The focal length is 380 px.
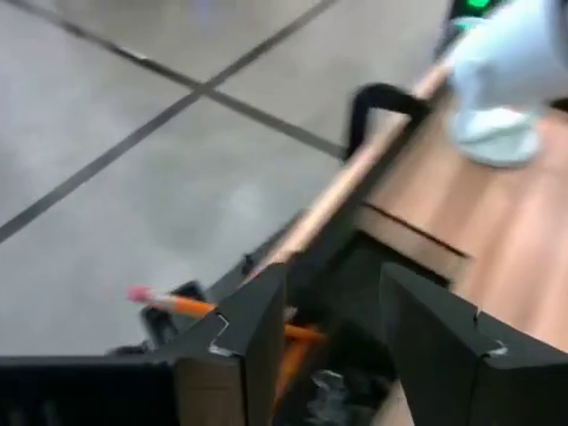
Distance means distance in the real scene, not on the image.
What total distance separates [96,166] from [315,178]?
941 mm

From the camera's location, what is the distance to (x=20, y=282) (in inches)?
53.52

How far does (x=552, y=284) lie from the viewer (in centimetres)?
33.0

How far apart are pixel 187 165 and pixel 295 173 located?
0.462 metres

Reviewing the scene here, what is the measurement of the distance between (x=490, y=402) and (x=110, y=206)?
1646 millimetres

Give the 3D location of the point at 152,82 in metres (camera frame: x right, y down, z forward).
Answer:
(-0.688, -0.685, 2.044)

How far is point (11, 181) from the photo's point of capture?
1.665 metres

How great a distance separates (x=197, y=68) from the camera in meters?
2.100

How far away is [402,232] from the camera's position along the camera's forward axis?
0.370m

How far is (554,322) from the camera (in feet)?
1.015

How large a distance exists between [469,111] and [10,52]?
2734 millimetres

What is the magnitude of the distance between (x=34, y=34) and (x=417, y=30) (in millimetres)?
2314

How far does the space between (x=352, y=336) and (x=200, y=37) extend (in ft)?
7.788

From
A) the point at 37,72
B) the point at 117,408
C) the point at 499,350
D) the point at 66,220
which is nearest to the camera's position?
the point at 117,408

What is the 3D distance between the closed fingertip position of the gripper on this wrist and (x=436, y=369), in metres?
0.041

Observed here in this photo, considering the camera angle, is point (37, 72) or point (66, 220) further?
point (37, 72)

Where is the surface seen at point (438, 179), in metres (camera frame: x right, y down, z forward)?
(0.171, -0.037, 0.414)

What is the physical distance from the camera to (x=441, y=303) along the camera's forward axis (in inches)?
3.02

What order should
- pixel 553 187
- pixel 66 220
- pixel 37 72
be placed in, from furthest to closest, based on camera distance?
pixel 37 72, pixel 66 220, pixel 553 187

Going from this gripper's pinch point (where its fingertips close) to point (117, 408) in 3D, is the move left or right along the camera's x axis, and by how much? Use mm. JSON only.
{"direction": "left", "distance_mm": 32}

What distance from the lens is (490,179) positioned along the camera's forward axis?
0.409 m

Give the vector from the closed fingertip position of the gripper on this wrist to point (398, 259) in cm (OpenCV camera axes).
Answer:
(9.0, 2.3, 24.1)

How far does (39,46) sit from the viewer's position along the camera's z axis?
2.330 m

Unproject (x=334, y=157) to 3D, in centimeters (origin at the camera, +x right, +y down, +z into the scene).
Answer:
(21.5, -23.3, 161.7)

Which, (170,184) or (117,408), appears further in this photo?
(170,184)

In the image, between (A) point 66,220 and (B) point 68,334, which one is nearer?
(B) point 68,334

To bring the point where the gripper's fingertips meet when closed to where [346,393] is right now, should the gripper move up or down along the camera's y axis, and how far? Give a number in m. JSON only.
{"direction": "down", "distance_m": 0.107}
